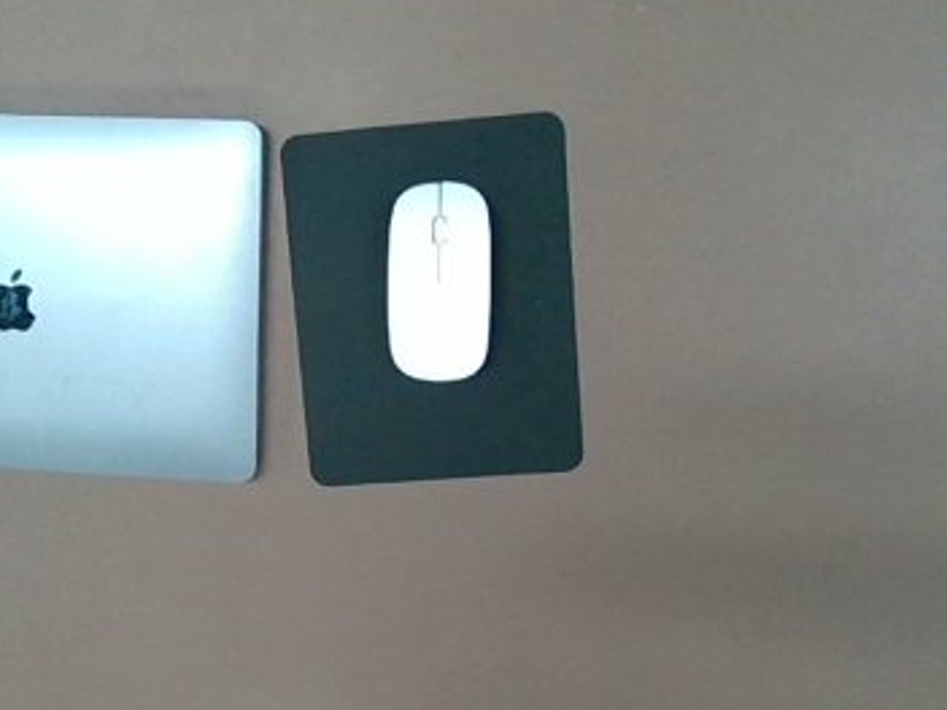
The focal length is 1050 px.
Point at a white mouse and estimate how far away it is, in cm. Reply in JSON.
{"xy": [438, 225], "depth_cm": 59.4}
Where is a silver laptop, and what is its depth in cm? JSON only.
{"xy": [25, 292], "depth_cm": 62.7}
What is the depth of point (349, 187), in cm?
60.9
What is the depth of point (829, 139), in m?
0.59
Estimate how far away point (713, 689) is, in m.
0.64
